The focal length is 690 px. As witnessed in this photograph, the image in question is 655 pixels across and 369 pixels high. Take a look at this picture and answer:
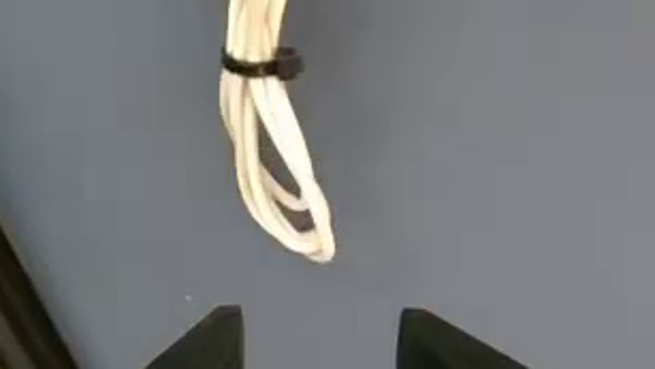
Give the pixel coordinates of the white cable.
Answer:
(259, 28)

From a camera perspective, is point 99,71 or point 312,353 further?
point 312,353

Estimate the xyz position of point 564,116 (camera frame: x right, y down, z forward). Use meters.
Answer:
(0.068, -0.020, 0.209)

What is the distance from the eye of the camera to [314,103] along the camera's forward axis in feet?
0.679

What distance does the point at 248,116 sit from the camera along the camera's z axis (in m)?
0.176

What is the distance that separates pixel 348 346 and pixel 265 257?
0.054 m

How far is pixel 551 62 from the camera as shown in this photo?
0.654 ft

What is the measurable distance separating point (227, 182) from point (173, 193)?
0.062ft

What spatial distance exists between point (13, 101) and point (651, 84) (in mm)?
187

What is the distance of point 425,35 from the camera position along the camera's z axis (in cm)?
19.5

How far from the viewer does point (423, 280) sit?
0.806ft

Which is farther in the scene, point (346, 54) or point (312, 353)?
point (312, 353)

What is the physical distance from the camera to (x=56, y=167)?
0.724ft

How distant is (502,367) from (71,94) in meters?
0.165

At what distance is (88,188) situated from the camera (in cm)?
22.5

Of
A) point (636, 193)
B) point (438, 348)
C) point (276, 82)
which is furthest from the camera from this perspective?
point (636, 193)

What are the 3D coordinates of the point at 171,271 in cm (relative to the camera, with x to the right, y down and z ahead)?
(-5.7, 3.2, 24.6)

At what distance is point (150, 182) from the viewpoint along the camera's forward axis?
22.4 cm
